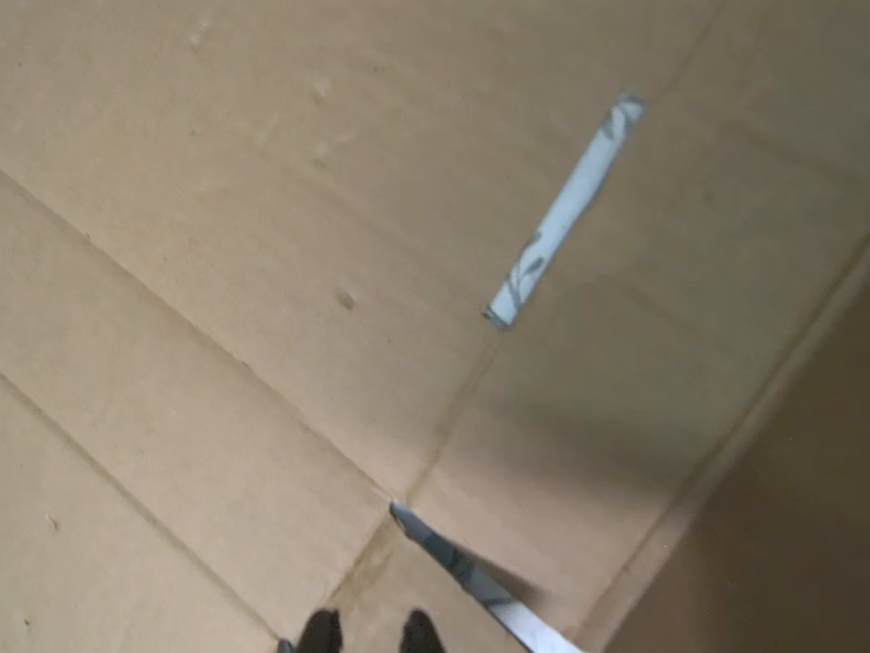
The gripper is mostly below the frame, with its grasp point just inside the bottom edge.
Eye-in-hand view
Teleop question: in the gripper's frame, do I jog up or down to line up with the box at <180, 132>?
Up.
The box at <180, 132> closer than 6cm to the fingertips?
No.
